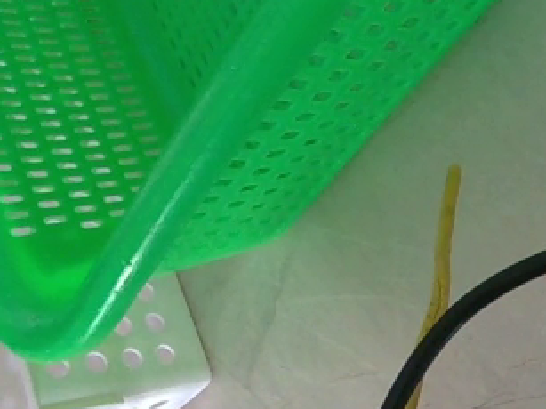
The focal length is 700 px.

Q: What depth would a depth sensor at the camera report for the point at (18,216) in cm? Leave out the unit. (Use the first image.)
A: 25.9
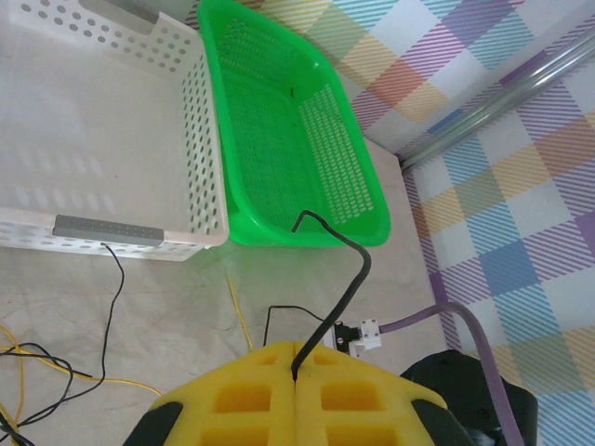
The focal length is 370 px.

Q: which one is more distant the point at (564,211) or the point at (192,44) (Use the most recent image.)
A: point at (564,211)
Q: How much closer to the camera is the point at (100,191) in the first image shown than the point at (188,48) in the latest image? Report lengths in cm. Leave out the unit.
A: 18.7
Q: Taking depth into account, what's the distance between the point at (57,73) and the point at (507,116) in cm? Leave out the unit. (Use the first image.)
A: 19.3
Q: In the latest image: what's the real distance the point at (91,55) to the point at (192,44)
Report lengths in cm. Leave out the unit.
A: 12.1
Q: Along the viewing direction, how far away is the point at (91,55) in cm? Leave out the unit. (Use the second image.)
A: 43.7
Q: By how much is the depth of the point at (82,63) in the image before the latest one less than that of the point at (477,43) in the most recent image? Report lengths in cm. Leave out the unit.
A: 34.4
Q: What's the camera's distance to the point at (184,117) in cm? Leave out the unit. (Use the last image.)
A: 47.1
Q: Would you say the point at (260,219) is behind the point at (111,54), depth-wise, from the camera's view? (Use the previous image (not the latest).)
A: No
